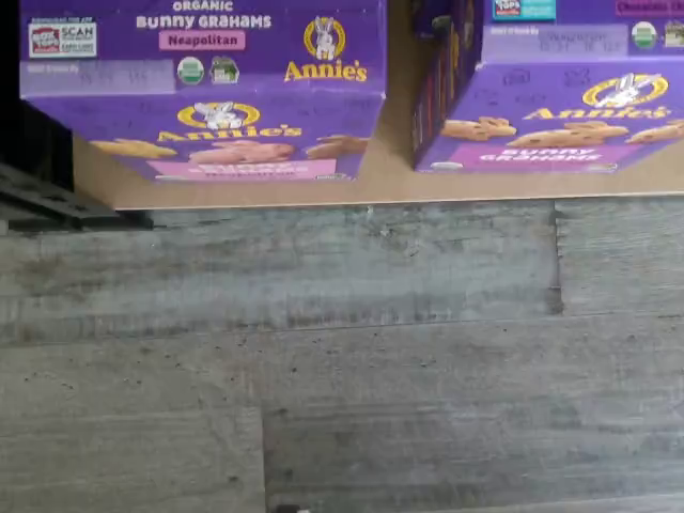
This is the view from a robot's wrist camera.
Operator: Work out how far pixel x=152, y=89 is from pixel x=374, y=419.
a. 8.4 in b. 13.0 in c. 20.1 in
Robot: b. 13.0 in
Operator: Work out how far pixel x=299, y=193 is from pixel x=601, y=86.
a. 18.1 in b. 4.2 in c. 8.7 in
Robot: c. 8.7 in
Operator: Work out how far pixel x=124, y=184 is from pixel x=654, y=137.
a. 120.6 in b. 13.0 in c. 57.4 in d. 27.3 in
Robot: b. 13.0 in
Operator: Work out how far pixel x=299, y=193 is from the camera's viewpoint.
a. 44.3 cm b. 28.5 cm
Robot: a. 44.3 cm
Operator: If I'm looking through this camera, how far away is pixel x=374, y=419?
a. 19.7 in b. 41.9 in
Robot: a. 19.7 in
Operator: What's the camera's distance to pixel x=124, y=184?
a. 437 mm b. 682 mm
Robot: a. 437 mm
